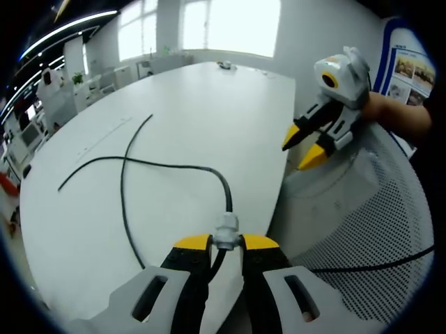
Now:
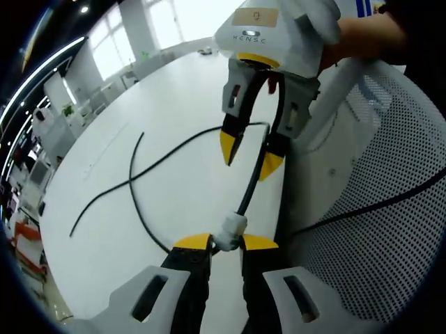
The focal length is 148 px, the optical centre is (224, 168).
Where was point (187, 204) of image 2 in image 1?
[175, 219]
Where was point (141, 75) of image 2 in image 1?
[157, 69]
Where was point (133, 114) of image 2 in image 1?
[139, 108]
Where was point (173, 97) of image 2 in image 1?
[182, 103]
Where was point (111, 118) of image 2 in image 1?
[117, 104]
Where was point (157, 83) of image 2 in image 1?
[170, 84]
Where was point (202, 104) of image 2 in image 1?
[209, 120]
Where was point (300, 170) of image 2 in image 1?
[287, 211]
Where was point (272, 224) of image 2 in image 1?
hidden
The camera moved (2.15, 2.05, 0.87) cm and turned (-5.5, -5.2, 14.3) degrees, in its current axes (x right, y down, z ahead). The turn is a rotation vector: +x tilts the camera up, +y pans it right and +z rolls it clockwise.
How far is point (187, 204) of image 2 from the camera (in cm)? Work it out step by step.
Same point in image 1: (175, 219)
Lens distortion: too large to triangulate
Depth ≈ 24.0 cm
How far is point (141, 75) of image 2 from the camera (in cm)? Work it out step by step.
Same point in image 1: (157, 69)
Lens distortion: too large to triangulate
Depth ≈ 105.7 cm
